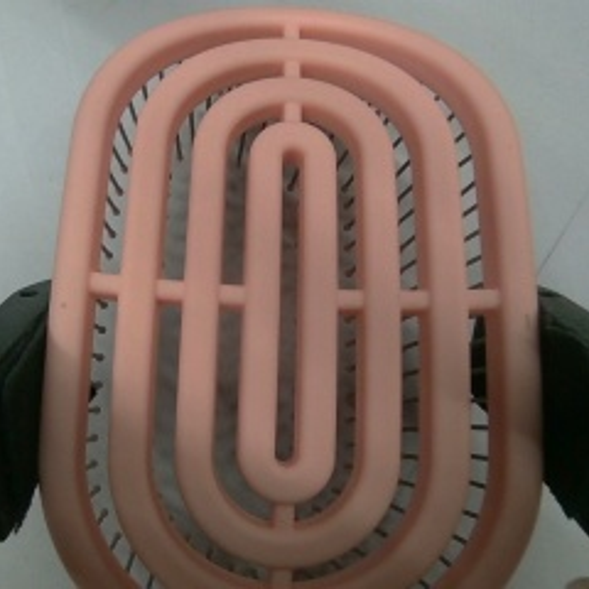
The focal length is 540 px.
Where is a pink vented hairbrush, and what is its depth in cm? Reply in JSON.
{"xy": [325, 195], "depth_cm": 7.9}
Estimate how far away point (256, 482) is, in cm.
7.1
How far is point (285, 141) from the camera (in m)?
0.080
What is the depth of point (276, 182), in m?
0.079
